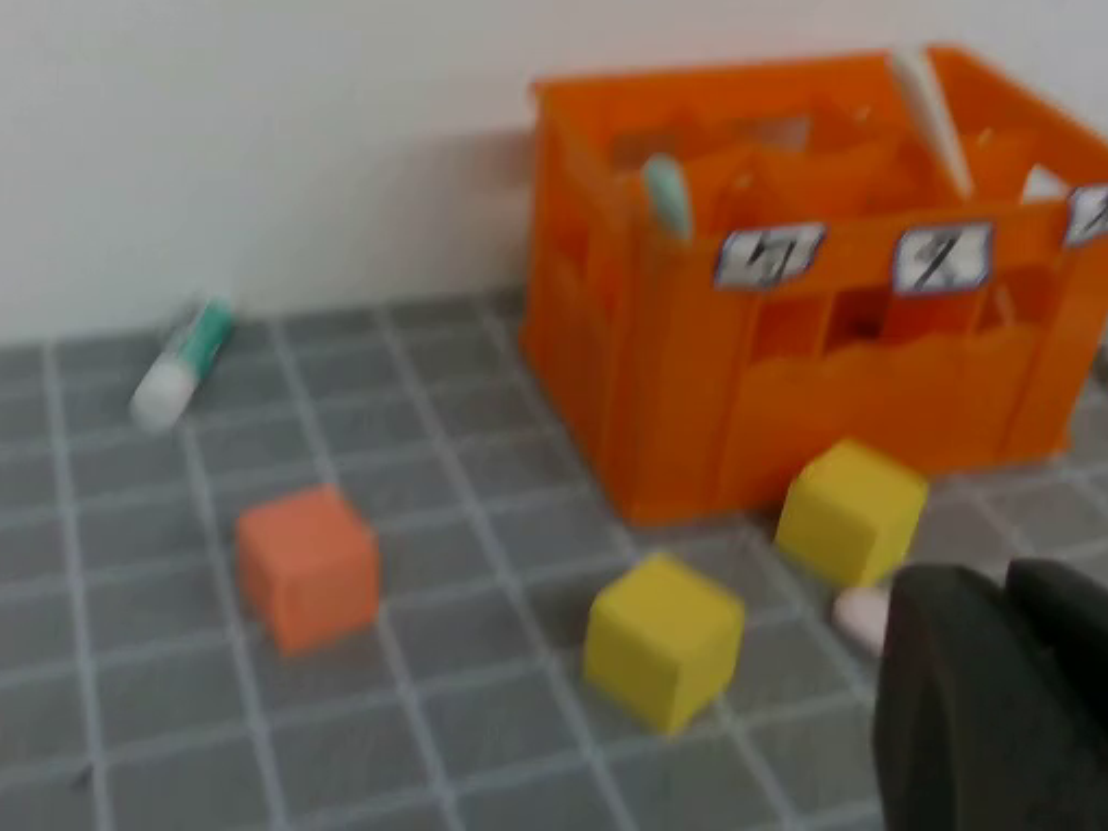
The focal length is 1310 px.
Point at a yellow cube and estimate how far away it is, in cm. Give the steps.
Pixel: (665, 625)
Opposite edges: (618, 700), (706, 581)
Size in pixels = √((706 - 618)² + (700 - 581)²) = 148 px
Physical size ≈ 4.7 cm
Depth = focal length × physical size / size in pixels = 1310 × 4.7 / 148 = 41.6 cm
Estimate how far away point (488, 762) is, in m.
0.405
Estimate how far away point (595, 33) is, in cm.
57.2
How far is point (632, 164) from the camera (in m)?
0.554
